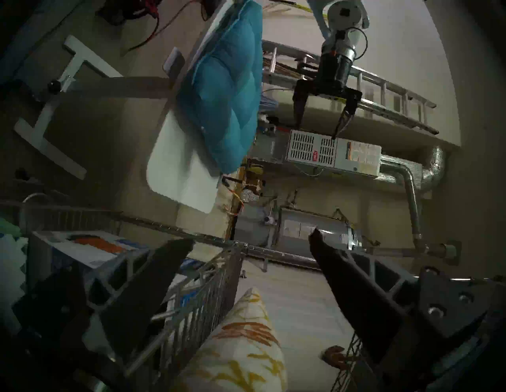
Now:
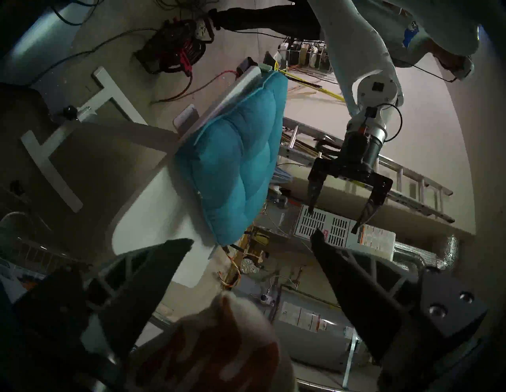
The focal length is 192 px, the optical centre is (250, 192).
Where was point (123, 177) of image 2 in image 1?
[114, 135]
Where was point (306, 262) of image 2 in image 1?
[300, 184]
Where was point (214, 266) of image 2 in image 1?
[219, 200]
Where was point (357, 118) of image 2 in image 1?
[329, 41]
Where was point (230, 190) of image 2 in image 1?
[227, 121]
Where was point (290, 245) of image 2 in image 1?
[284, 171]
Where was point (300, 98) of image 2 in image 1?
[275, 16]
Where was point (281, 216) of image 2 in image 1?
[272, 144]
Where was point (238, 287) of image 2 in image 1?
[243, 214]
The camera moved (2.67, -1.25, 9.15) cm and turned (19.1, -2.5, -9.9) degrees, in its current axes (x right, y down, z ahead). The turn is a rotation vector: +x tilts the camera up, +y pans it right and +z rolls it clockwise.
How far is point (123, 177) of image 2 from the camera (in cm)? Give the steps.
In image 1: (114, 135)
Lens distortion: too large to triangulate
Estimated depth ≈ 107.4 cm
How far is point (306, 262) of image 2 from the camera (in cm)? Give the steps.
In image 1: (300, 184)
Lens distortion: small
With the camera's turn undone = (300, 184) rotated by (-19.1, 2.5, 9.9) degrees = (307, 260)
Parallax in y = 260 − 262 = -2 px, too small to triangulate
Estimated depth ≈ 232.4 cm
